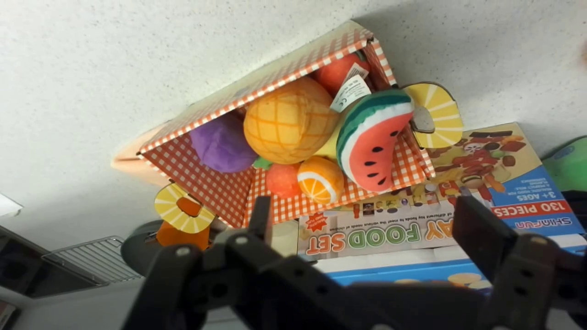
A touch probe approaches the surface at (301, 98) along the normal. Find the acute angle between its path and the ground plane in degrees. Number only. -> 19
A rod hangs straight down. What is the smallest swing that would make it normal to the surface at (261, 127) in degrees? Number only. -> 38
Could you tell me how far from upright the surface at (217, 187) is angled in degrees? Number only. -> 12
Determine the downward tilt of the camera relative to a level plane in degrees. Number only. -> 44
